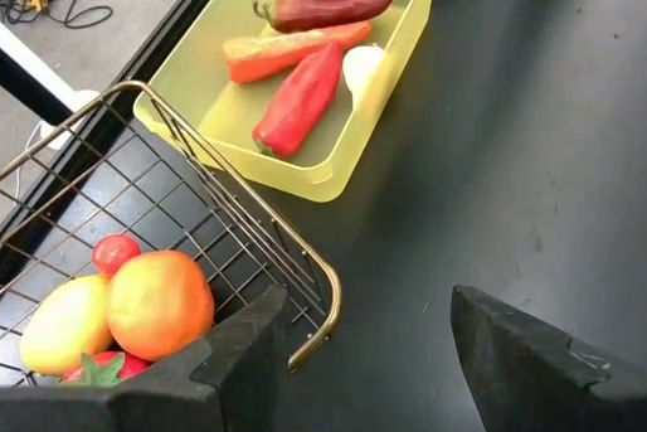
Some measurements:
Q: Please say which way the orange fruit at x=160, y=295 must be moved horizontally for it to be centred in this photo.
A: right
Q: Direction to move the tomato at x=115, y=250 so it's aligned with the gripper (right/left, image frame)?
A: right
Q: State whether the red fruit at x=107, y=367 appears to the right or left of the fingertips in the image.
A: left
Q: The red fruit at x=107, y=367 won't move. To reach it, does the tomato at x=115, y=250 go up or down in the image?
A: down
